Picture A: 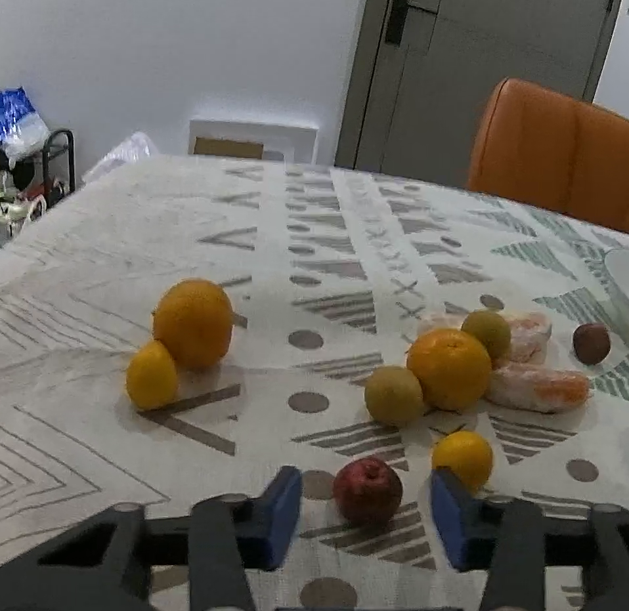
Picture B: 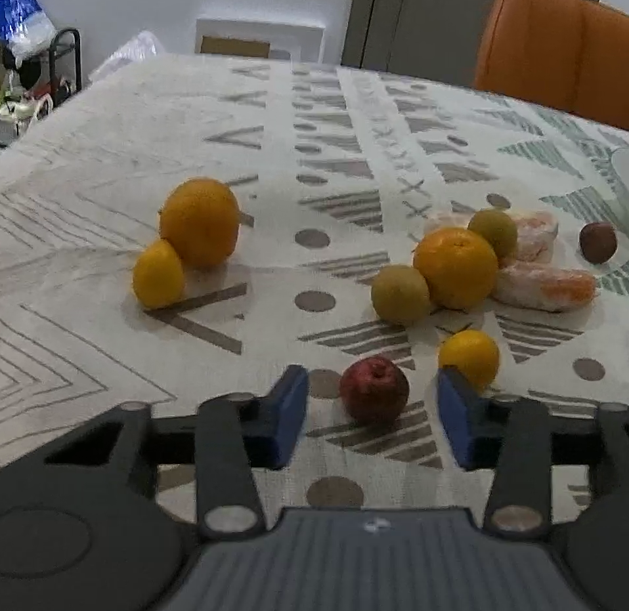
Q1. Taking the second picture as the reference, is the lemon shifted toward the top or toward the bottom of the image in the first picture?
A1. Toward the bottom.

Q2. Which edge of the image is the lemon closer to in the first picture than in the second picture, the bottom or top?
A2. Bottom.

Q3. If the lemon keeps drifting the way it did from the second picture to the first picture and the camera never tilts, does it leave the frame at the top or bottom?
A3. Bottom.

